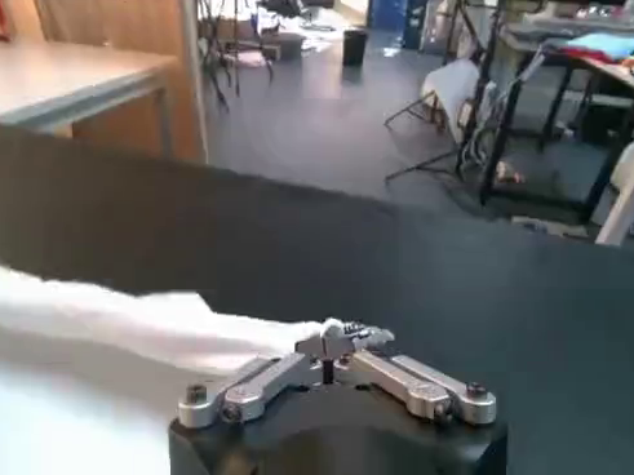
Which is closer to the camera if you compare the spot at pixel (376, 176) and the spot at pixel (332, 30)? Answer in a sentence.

Comparing the spot at pixel (376, 176) with the spot at pixel (332, 30), the nearer to the camera is the spot at pixel (376, 176).

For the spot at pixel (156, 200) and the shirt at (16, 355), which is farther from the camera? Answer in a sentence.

Of the spot at pixel (156, 200) and the shirt at (16, 355), the one with the larger depth is the spot at pixel (156, 200).

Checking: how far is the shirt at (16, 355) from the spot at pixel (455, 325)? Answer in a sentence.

The distance of the shirt at (16, 355) from the spot at pixel (455, 325) is about 323 mm.

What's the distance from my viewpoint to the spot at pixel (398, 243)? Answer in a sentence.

The estimated depth of the spot at pixel (398, 243) from the camera is 427 mm.

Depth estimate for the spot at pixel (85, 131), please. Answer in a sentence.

From the lens, the spot at pixel (85, 131) is about 1374 mm away.

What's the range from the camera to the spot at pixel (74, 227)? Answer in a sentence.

From the lens, the spot at pixel (74, 227) is about 419 mm away.

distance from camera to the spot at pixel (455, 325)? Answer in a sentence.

The distance from the camera to the spot at pixel (455, 325) comes out to 336 mm.

